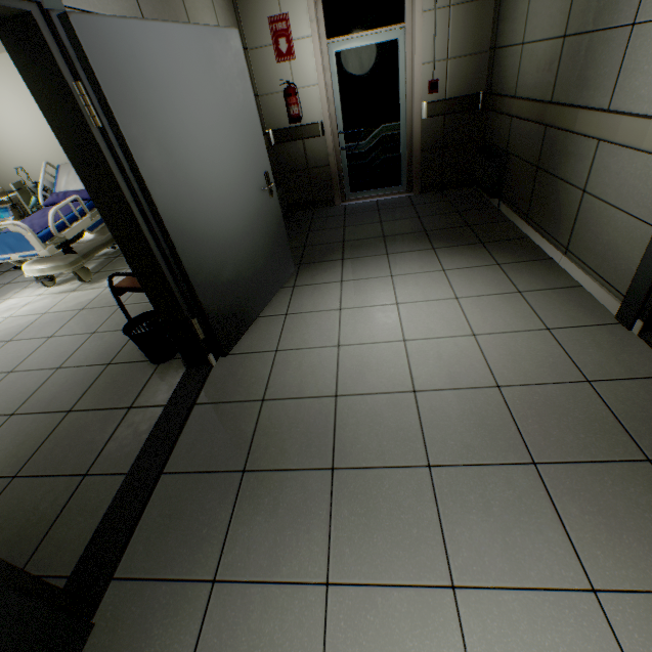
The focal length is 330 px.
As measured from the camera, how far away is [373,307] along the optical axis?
2880mm

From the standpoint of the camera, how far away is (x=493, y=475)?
159 cm

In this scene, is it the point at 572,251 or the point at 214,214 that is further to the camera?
the point at 572,251

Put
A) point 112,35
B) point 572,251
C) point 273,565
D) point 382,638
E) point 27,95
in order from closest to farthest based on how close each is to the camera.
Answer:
point 382,638
point 273,565
point 112,35
point 572,251
point 27,95

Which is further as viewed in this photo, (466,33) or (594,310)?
(466,33)

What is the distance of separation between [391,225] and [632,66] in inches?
98.9

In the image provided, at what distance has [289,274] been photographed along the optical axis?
11.5ft

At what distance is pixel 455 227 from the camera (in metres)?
3.92

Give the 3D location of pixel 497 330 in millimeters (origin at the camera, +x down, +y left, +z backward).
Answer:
(29, -1261, -2400)

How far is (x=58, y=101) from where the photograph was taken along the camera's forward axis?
155cm

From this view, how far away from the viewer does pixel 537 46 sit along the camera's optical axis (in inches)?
119

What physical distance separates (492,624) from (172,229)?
2.42m

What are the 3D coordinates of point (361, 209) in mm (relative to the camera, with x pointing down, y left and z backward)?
(-1778, -545, -4984)

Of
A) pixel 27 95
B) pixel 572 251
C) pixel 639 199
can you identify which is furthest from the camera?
pixel 27 95

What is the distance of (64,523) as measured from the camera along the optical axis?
5.74 ft

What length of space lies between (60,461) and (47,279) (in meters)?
3.00

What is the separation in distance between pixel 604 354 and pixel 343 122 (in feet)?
14.5

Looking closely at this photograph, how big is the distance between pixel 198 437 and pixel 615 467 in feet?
7.30

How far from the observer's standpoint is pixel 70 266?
409 cm

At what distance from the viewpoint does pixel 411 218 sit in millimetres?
4375

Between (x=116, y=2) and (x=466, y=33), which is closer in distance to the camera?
(x=116, y=2)

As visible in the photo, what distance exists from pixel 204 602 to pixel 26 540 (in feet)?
3.61

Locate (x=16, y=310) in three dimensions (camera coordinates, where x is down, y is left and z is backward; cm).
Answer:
(-19, 380, -403)
